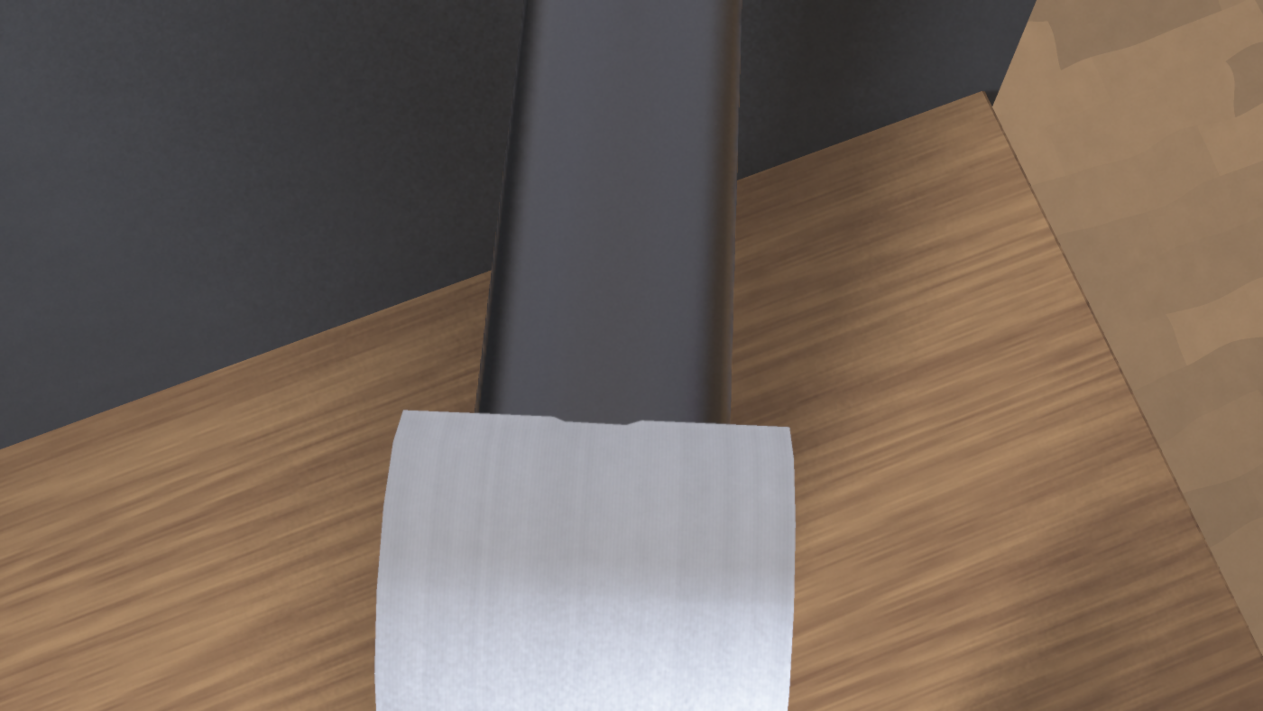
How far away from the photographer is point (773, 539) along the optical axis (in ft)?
1.087

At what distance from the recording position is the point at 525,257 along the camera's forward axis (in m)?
0.382

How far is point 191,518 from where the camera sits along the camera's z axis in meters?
1.054

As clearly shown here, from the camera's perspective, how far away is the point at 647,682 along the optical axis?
33.0 cm

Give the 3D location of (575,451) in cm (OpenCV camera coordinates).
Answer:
(-0.9, 1.6, 34.1)

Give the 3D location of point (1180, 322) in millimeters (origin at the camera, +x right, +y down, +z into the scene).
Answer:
(529, -32, 1997)

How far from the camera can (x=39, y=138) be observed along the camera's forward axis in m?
0.787

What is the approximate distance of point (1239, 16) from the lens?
210.0cm

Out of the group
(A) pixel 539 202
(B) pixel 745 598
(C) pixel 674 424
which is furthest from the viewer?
(A) pixel 539 202

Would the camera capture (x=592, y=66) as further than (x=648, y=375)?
Yes

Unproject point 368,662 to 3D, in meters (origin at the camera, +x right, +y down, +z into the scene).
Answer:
(-0.131, 0.153, 1.032)

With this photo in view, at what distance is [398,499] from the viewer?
1.093ft

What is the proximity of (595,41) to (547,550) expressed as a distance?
0.400 feet

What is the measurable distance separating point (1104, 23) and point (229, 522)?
1315 millimetres

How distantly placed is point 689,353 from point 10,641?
75.2cm

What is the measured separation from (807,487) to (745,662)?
2.418 ft

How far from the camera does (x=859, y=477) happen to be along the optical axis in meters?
1.064

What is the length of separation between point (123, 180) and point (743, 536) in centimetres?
56.9

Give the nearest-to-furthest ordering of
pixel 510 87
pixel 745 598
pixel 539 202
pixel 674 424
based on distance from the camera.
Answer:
pixel 745 598 → pixel 674 424 → pixel 539 202 → pixel 510 87

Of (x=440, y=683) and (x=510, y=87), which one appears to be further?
(x=510, y=87)

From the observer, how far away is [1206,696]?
1031 millimetres

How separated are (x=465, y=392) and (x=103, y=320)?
19.8 centimetres

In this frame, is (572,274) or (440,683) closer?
(440,683)
